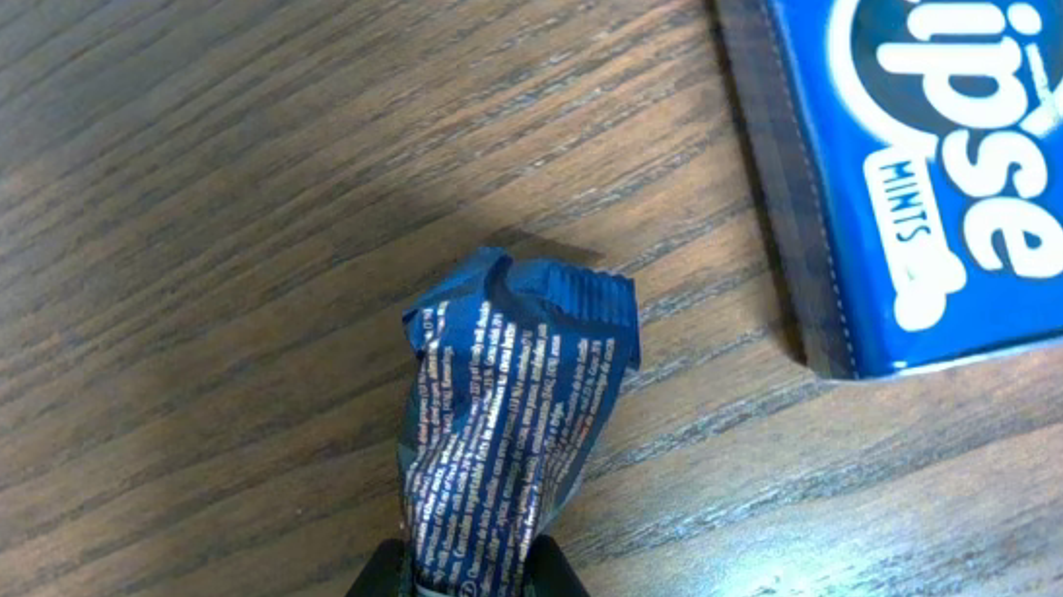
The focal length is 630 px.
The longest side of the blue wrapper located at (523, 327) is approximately 47 mm.
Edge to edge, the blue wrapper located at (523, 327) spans 26 mm.
